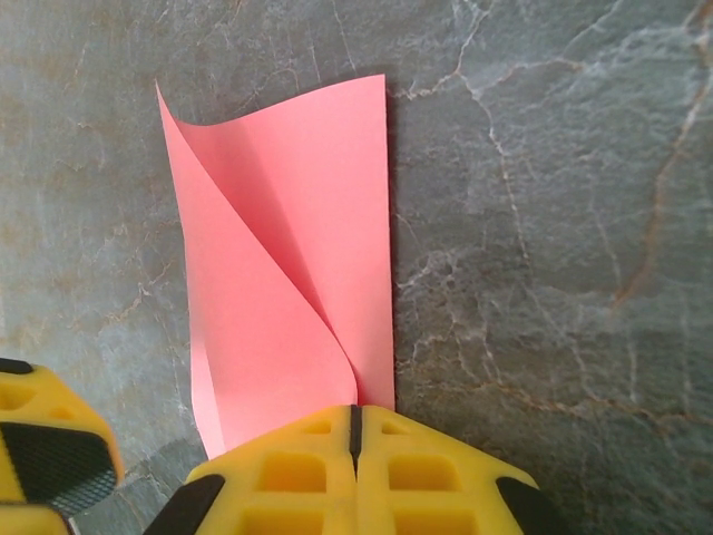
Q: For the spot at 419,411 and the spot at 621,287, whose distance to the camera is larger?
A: spot at 419,411
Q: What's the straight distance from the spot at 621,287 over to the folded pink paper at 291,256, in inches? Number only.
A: 2.7
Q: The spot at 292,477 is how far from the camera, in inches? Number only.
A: 2.8
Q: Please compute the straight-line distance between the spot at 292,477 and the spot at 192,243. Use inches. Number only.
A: 3.2
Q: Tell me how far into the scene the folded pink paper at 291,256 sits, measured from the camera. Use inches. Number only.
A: 4.0
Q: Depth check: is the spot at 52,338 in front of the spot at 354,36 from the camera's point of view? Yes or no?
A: No.
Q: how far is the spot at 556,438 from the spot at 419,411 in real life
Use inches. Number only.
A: 1.0
